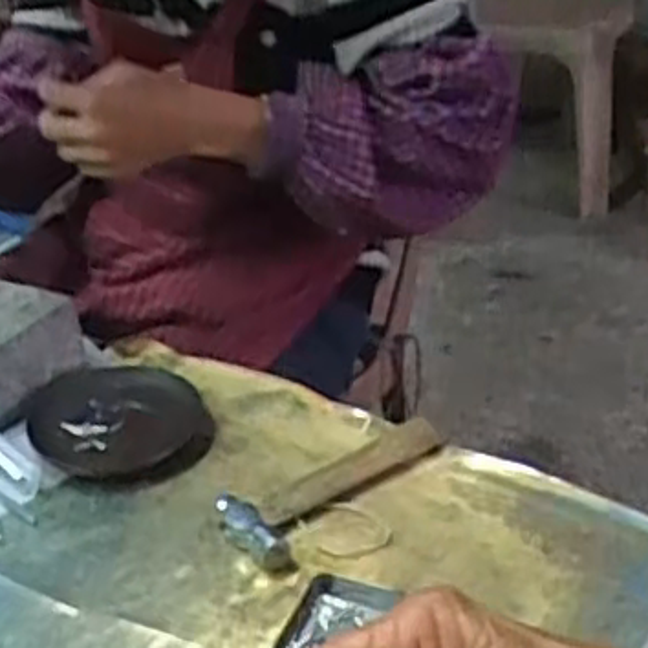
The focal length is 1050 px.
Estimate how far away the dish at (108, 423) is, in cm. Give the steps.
Edges: (25, 423), (215, 423)
Physical size parallel to the image plane ~ 13.6 cm
Size in the image = 215 - 25 = 190 px
Depth = focal length * physical size / size in the image = 1050 * 13.6 / 190 = 75.2 cm
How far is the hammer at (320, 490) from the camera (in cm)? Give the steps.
Edges: (221, 529), (442, 440)
Physical size parallel to the image plane ~ 14.8 cm
Size in the image = sqrt((442 - 221)**2 + (529 - 440)**2) = 238 px
Depth = focal length * physical size / size in the image = 1050 * 14.8 / 238 = 65.3 cm
